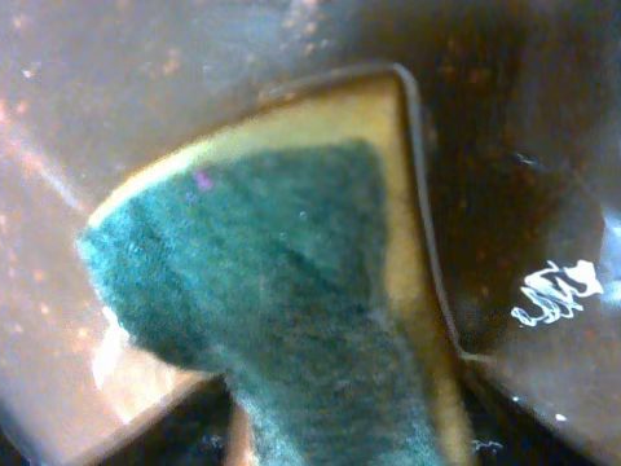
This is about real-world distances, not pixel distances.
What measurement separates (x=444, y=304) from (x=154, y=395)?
0.273 feet

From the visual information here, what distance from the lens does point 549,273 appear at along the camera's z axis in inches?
3.19

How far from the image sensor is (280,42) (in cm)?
7.3

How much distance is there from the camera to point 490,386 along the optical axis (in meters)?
0.077

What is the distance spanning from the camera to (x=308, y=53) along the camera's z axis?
73 mm

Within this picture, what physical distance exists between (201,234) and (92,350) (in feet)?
0.219

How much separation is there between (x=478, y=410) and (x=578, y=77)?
61 millimetres

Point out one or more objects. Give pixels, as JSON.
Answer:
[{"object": "green-and-yellow sponge", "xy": [261, 259]}]

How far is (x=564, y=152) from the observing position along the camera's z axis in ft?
0.232

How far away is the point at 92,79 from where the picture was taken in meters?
0.083

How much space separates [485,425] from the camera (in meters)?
0.071

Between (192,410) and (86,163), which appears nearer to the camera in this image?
(192,410)

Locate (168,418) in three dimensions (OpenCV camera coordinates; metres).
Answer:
(-0.022, 0.030, 0.069)

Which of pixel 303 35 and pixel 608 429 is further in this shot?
pixel 608 429

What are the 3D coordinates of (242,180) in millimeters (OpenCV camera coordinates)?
(-11, -8, 67)

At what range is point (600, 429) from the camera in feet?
0.313

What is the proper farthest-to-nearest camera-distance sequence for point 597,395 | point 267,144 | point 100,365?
point 100,365, point 597,395, point 267,144

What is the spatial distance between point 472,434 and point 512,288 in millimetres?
30
